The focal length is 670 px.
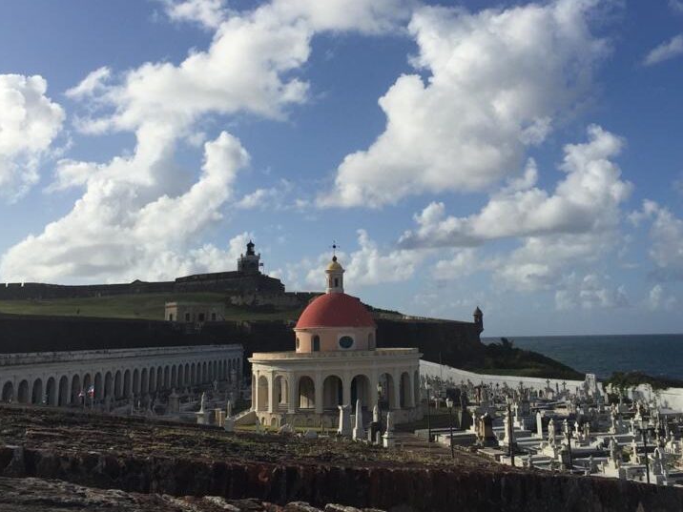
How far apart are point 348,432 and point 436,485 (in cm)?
2312

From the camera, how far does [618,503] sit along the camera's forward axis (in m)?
8.65

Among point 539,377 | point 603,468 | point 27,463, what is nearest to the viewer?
point 27,463

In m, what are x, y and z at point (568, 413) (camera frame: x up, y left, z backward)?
(-8.80, -12.64, -37.21)

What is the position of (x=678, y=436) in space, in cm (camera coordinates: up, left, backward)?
(-850, -1587, -3122)

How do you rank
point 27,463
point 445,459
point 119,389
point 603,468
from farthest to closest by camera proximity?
point 119,389 → point 603,468 → point 445,459 → point 27,463

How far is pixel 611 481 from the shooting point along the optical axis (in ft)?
29.2

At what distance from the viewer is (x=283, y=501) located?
672cm

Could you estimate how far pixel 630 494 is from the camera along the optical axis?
28.9 feet

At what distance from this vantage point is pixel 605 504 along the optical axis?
8.62m

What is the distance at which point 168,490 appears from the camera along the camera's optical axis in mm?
6641

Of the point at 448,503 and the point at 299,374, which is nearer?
the point at 448,503

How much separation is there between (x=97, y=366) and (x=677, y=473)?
117 feet

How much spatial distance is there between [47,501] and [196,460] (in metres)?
2.62

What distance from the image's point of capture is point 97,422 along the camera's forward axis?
12.0 meters

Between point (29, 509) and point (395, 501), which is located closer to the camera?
point (29, 509)

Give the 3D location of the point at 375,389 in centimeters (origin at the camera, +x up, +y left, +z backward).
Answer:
(-749, -191, -3767)

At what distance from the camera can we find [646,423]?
103 feet

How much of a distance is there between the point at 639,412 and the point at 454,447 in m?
14.8

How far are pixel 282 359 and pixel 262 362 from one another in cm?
144

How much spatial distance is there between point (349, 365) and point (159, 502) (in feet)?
107

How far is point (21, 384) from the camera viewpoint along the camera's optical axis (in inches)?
1469

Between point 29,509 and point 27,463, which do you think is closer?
point 29,509
